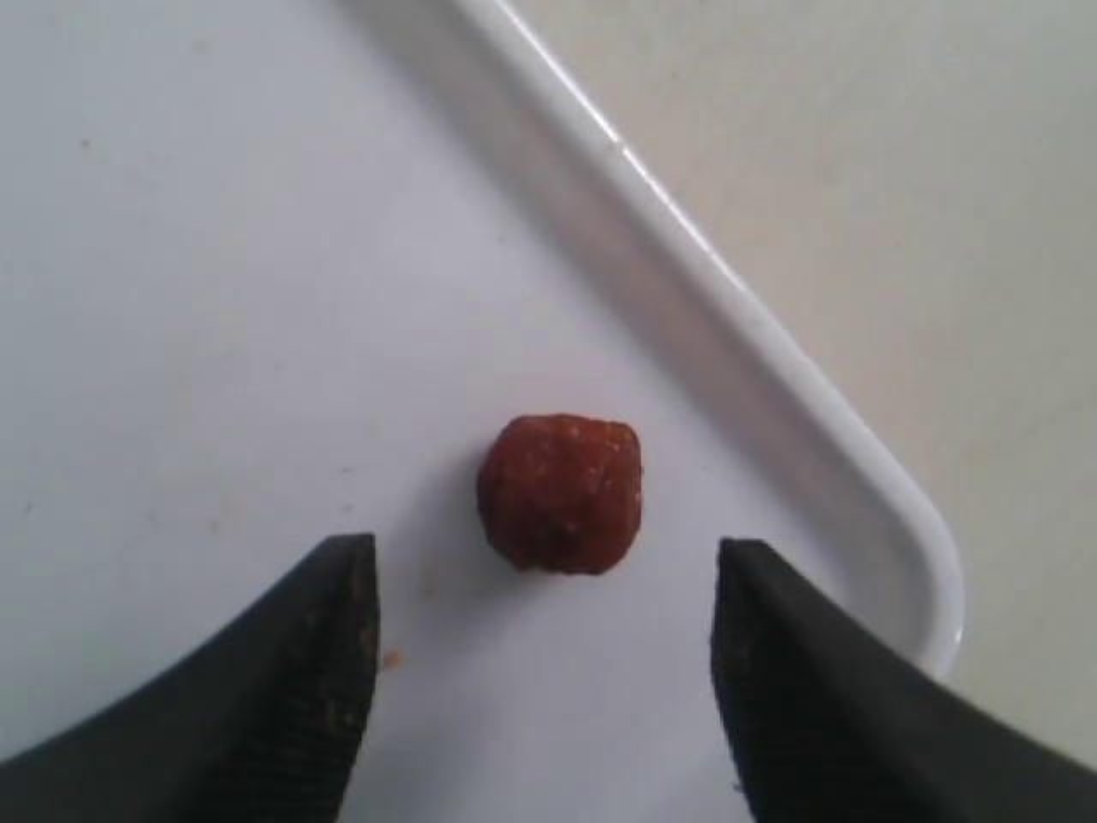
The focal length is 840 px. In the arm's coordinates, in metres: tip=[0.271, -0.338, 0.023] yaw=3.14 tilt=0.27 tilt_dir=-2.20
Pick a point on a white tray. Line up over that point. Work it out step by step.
White tray: at (321, 239)
Where the gripper would land: (545, 567)
Error right in the picture ≈ -0.034 m
Error up in the picture ≈ 0.051 m
Picture right, in the arm's axes = (cos(yaw), sin(yaw)) = (cos(3.14), sin(3.14)) = (-1.000, 0.002)
Picture up, in the arm's axes = (-sin(yaw), cos(yaw)) = (-0.002, -1.000)
Move = error right × picture right + error up × picture up = -0.034 × (-1.000, 0.002) + 0.051 × (-0.002, -1.000) = (0.034, -0.051) m
Target = tip + move = (0.271, -0.338) + (0.034, -0.051) = (0.305, -0.389) m
Distance to move = √(0.034² + (-0.051)²) = 0.061 m
Lined up before moving (within 0.02 m)? 0.061 ≥ 0.02, so no
